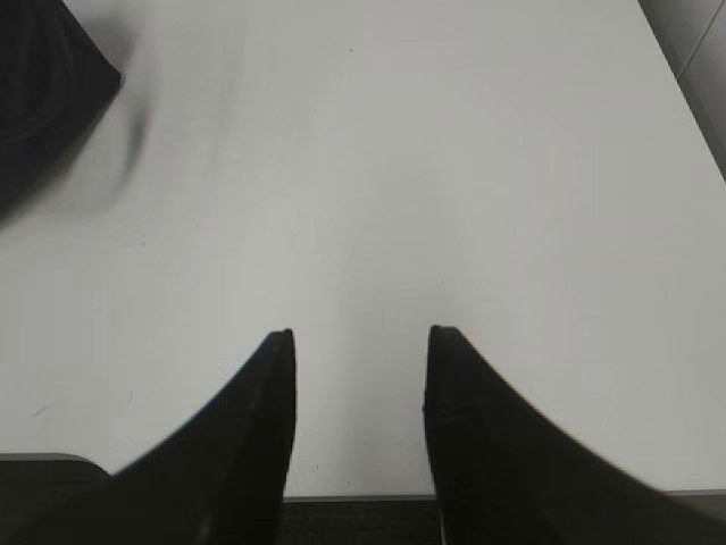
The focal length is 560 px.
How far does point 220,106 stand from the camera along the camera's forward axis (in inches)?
18.53

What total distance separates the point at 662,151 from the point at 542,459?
464 mm

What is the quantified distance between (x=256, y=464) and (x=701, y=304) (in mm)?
392

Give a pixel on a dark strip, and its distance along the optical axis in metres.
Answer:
(353, 521), 0.309 metres

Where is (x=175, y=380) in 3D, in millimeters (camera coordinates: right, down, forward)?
(-115, 66, 346)

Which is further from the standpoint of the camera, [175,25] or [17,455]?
[175,25]

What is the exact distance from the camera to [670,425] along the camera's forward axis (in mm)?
340

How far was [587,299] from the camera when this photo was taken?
384mm

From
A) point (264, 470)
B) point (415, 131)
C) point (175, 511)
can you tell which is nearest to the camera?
point (175, 511)

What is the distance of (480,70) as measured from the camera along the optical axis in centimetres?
50.7

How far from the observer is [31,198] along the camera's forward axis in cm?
41.4

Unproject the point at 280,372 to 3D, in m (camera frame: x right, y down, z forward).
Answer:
(-0.014, 0.018, 0.098)

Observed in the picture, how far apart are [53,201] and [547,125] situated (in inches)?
15.56

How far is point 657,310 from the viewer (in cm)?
38.1

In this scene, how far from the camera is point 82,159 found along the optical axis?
17.14 inches

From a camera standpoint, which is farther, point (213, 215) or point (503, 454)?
point (213, 215)

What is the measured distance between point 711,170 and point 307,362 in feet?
1.180

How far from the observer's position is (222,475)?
69 millimetres
